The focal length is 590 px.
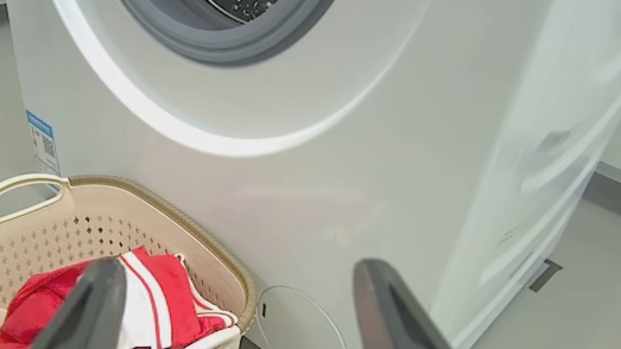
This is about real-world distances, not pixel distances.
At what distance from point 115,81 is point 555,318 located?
58.4cm

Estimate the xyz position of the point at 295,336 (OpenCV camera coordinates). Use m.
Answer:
(-0.014, 0.151, 0.534)

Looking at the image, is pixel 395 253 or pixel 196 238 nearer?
pixel 395 253

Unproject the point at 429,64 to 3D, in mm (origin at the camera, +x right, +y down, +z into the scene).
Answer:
(68, -64, 377)

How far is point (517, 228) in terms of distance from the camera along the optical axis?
21.38 inches

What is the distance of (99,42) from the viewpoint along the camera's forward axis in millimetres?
588

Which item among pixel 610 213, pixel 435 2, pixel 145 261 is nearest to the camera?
pixel 435 2

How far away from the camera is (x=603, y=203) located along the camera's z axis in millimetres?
1001

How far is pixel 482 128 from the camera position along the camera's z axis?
371 millimetres

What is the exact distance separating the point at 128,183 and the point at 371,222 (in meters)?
0.270

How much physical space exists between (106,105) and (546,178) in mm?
422

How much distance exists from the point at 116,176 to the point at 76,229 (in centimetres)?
7.8

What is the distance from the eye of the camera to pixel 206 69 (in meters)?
0.514

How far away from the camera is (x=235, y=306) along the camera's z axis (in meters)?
0.504

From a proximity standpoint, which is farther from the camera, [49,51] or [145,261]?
[49,51]

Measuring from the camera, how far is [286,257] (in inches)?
19.80

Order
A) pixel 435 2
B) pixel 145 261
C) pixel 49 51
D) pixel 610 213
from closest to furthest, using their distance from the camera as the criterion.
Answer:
pixel 435 2, pixel 145 261, pixel 49 51, pixel 610 213

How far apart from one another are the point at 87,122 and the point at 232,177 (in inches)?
8.77

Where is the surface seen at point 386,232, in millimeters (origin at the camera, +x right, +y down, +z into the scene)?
(54, 42, 433)

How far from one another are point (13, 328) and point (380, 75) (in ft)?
1.262

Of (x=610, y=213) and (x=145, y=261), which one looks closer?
(x=145, y=261)

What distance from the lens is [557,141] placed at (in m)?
0.506

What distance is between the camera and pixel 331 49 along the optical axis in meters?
0.436
